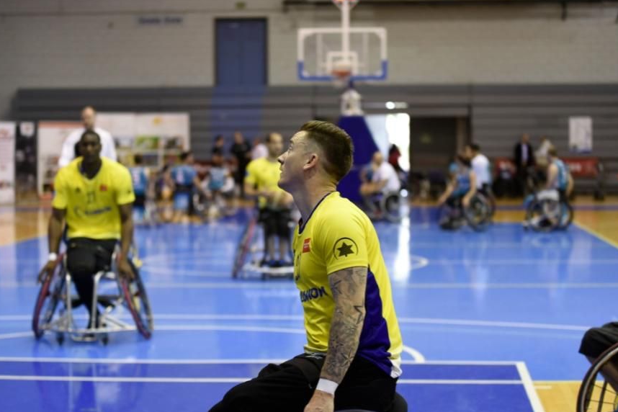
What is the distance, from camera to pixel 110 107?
24.2 metres

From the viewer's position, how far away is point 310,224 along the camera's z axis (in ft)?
9.73

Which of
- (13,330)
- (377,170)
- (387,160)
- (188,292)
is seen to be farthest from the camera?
(387,160)

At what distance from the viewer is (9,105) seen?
24.7 meters

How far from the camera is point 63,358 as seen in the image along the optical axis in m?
6.35

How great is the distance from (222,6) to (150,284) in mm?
15545

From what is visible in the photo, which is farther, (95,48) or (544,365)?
(95,48)

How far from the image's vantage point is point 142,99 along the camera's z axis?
24.3 metres

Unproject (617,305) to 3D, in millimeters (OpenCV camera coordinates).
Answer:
(2651, 857, 8307)

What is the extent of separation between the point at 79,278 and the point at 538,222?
32.8 ft

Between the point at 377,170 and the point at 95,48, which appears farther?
the point at 95,48

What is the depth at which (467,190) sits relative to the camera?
50.3 feet

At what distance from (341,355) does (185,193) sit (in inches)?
593

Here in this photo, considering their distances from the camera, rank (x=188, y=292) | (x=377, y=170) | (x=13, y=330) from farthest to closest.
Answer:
1. (x=377, y=170)
2. (x=188, y=292)
3. (x=13, y=330)

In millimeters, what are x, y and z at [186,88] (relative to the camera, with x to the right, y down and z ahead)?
(-3085, -2958, 24165)

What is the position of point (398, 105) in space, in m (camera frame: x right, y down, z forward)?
(2.23, -2.50, 24.00)

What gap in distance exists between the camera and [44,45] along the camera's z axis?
24511 mm

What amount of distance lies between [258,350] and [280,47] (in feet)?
60.0

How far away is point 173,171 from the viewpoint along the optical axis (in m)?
17.4

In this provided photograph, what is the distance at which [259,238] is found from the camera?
14504mm

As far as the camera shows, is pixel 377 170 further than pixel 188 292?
Yes

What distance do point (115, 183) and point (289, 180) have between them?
3.94 m

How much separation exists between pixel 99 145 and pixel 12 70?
19131mm
